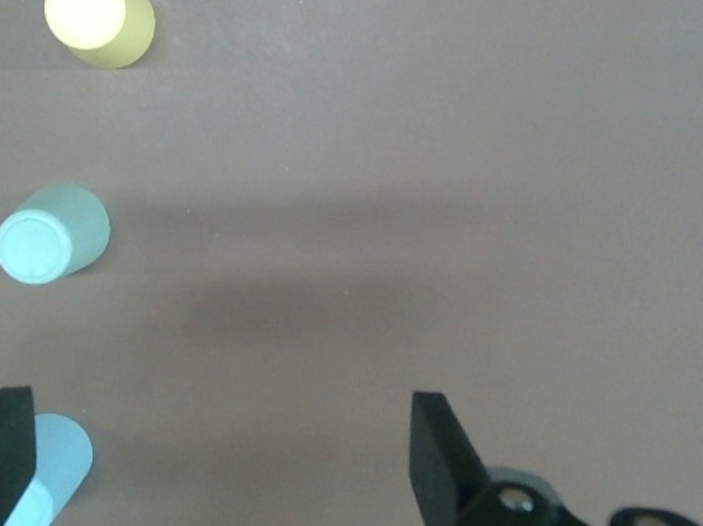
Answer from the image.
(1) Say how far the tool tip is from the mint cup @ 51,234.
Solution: 13.1 inches
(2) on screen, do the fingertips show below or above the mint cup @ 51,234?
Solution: below
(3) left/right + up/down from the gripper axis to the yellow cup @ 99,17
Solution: 4.2 inches to the left, 5.3 inches up
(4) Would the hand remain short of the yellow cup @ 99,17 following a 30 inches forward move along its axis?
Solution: no
